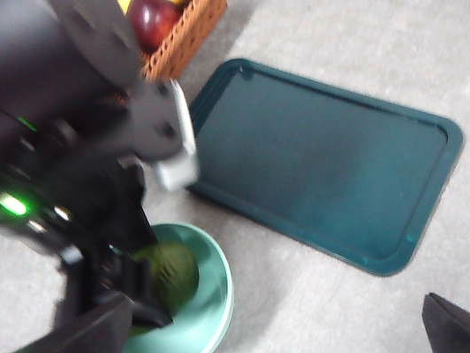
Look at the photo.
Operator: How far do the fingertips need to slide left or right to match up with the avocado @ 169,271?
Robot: Left: 77mm
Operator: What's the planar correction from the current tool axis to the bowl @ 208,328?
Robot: Left: 57mm / down: 139mm
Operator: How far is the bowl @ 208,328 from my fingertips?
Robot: About 227mm
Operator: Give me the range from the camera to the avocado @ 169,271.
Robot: About 285mm
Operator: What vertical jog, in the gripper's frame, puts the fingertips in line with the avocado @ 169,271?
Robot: Down: 71mm
